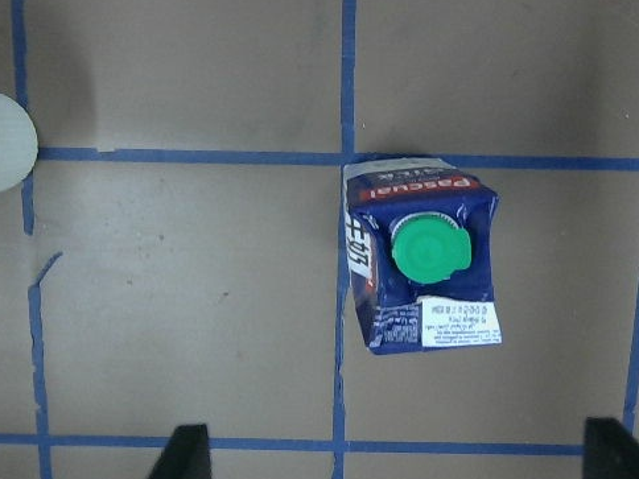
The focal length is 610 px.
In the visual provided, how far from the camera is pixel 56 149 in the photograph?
0.479m

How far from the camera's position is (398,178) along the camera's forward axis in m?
0.327

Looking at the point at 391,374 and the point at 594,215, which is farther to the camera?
the point at 391,374

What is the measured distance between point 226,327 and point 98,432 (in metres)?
0.144

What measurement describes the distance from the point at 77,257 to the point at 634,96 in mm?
451

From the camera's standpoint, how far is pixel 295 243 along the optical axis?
485 mm

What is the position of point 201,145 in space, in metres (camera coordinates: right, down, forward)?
(-0.091, -0.072, 0.472)

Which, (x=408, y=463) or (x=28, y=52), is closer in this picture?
(x=28, y=52)

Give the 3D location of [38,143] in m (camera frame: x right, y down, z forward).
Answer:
(-0.215, -0.074, 0.478)

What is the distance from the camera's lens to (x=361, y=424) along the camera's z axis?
517 mm

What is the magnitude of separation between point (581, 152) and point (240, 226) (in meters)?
0.271

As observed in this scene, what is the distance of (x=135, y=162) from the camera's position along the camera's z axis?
0.477 metres

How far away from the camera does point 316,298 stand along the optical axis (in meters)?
0.495

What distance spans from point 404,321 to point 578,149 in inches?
10.07

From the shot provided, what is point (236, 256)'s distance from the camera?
49.0 cm

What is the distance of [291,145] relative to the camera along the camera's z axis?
1.536 ft

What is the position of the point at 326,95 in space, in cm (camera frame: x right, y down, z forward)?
(0.5, -10.9, 45.8)

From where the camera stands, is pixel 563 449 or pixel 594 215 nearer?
pixel 594 215

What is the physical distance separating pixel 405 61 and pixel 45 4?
0.271 metres

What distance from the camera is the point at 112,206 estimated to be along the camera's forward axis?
0.486 metres

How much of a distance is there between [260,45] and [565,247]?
0.932 feet
